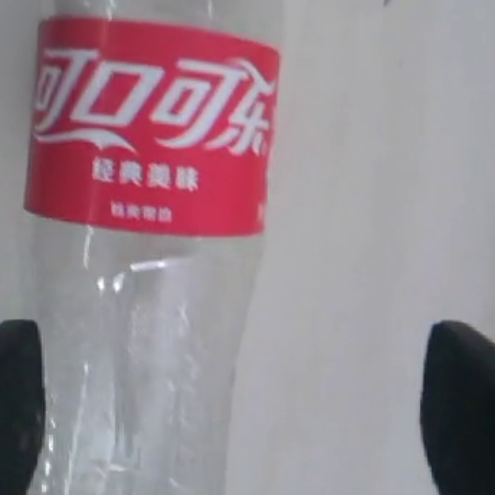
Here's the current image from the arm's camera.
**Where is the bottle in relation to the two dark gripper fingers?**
The bottle is next to the left gripper finger, well away from the right one.

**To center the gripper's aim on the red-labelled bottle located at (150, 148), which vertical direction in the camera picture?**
It's up.

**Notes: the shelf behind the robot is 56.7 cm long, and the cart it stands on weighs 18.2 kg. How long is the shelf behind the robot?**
56.7 cm

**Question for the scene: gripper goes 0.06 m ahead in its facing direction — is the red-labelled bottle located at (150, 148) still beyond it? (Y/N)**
N

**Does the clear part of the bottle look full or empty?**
It looks empty

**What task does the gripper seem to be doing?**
It seems to be reaching to pick up a plastic bottle.

